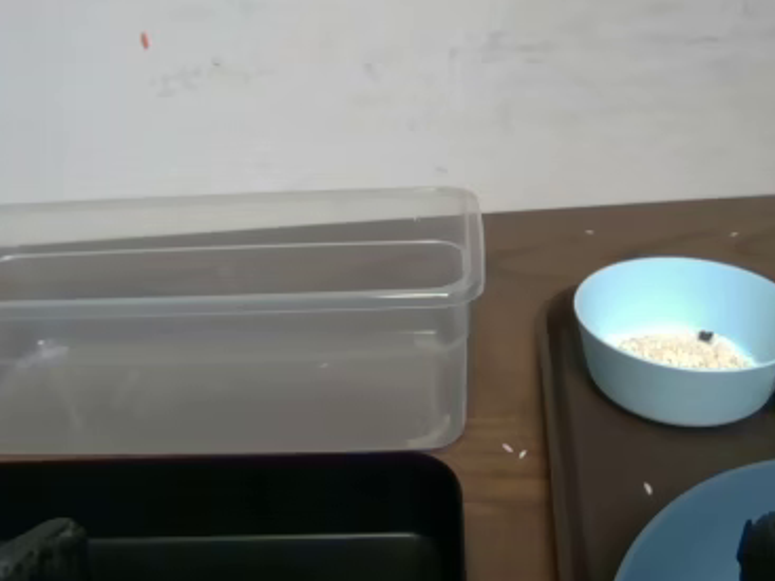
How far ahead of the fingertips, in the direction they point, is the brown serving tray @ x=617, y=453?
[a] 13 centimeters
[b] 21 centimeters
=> b
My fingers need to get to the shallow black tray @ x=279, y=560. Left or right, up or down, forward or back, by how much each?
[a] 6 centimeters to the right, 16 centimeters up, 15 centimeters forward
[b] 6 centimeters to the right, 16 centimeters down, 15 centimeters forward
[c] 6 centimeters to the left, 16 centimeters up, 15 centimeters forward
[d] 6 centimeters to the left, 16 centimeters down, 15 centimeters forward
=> d
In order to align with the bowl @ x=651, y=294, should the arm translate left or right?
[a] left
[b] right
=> b
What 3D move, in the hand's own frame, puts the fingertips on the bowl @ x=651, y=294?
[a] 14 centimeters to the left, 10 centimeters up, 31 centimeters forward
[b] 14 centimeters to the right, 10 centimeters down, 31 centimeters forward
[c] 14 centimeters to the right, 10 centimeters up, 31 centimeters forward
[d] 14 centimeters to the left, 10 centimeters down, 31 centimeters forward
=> b
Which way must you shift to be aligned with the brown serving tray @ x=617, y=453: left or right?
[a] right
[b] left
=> a
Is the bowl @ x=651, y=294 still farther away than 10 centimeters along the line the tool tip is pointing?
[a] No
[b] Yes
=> b
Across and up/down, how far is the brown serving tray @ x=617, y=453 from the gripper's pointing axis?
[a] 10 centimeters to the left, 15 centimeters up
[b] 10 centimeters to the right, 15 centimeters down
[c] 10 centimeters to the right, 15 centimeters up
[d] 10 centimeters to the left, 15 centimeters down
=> b
